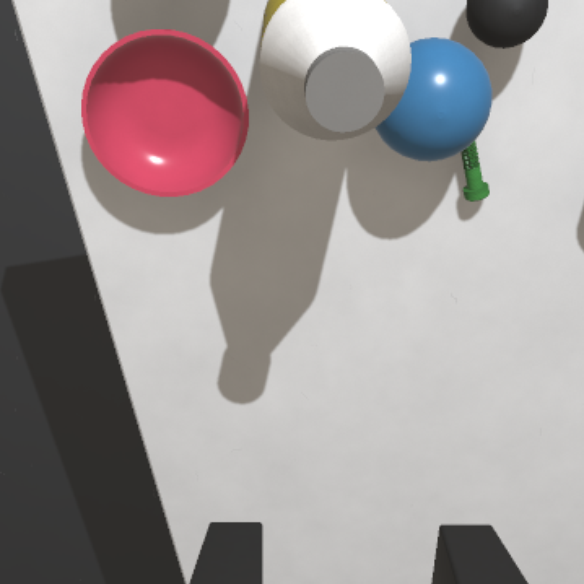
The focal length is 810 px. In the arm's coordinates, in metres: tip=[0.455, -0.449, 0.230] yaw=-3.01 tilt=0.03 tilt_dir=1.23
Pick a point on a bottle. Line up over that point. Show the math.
Bottle: at (339, 69)
Spot straight below the gripper: (292, 66)
Error right in the picture ≈ 0.017 m
Error up in the picture ≈ 0.005 m
Picture right, in the arm's axes = (cos(yaw), sin(yaw)) = (cos(-3.01), sin(-3.01)) = (-0.991, -0.131)
Picture up, in the arm's axes = (-sin(yaw), cos(yaw)) = (0.131, -0.991)
Move = error right · picture right + error up · picture up = 0.017 · (-0.991, -0.131) + 0.005 · (0.131, -0.991) = (-0.016, -0.007) m
New position = tip + move = (0.455, -0.449) + (-0.016, -0.007) = (0.439, -0.456) m
Length of the move = √((-0.016)² + (-0.007)²) = 0.017 m
Lined up before moving (within 0.02 m)? 0.017 < 0.02, so yes
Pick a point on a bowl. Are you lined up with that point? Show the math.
Bowl: at (165, 113)
Spot straight below the gripper: (292, 66)
Error right in the picture ≈ -0.073 m
Error up in the picture ≈ -0.055 m
Picture right, in the arm's axes = (cos(yaw), sin(yaw)) = (cos(-3.01), sin(-3.01)) = (-0.991, -0.131)
Picture up, in the arm's axes = (-sin(yaw), cos(yaw)) = (0.131, -0.991)
Move = error right · picture right + error up · picture up = -0.073 · (-0.991, -0.131) + (-0.055) · (0.131, -0.991) = (0.065, 0.064) m
New position = tip + move = (0.455, -0.449) + (0.065, 0.064) = (0.520, -0.385) m
Length of the move = √(0.065² + 0.064²) = 0.091 m
Lined up (within 0.02 m)? 0.091 ≥ 0.02, so no
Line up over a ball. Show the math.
Ball: at (440, 103)
Spot straight below the gripper: (292, 66)
Error right in the picture ≈ 0.079 m
Error up in the picture ≈ -0.033 m
Picture right, in the arm's axes = (cos(yaw), sin(yaw)) = (cos(-3.01), sin(-3.01)) = (-0.991, -0.131)
Picture up, in the arm's axes = (-sin(yaw), cos(yaw)) = (0.131, -0.991)
Move = error right · picture right + error up · picture up = 0.079 · (-0.991, -0.131) + (-0.033) · (0.131, -0.991) = (-0.083, 0.022) m
New position = tip + move = (0.455, -0.449) + (-0.083, 0.022) = (0.372, -0.427) m
Length of the move = √((-0.083)² + 0.022²) = 0.086 m
Lined up before moving (within 0.02 m)? 0.086 ≥ 0.02, so no
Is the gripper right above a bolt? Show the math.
Bolt: at (474, 176)
Spot straight below the gripper: (292, 66)
Error right in the picture ≈ 0.115 m
Error up in the picture ≈ -0.089 m
Picture right, in the arm's axes = (cos(yaw), sin(yaw)) = (cos(-3.01), sin(-3.01)) = (-0.991, -0.131)
Picture up, in the arm's axes = (-sin(yaw), cos(yaw)) = (0.131, -0.991)
Move = error right · picture right + error up · picture up = 0.115 · (-0.991, -0.131) + (-0.089) · (0.131, -0.991) = (-0.126, 0.073) m
New position = tip + move = (0.455, -0.449) + (-0.126, 0.073) = (0.329, -0.376) m
Length of the move = √((-0.126)² + 0.073²) = 0.146 m
Lined up (within 0.02 m)? 0.146 ≥ 0.02, so no
